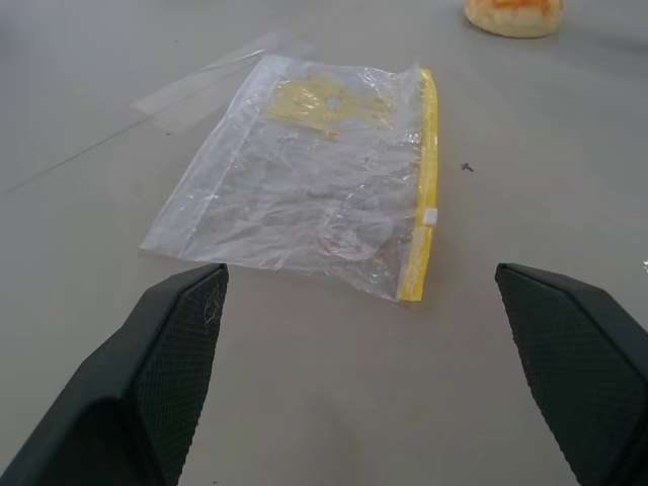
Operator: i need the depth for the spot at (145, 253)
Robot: 7.8 in
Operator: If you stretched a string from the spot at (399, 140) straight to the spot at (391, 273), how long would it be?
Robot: 4.5 in
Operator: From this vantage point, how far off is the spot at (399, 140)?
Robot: 10.4 in
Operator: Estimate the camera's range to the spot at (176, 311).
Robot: 2.8 in
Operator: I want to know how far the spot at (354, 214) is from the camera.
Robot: 8.5 in
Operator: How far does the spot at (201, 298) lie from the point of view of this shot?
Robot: 3.3 in
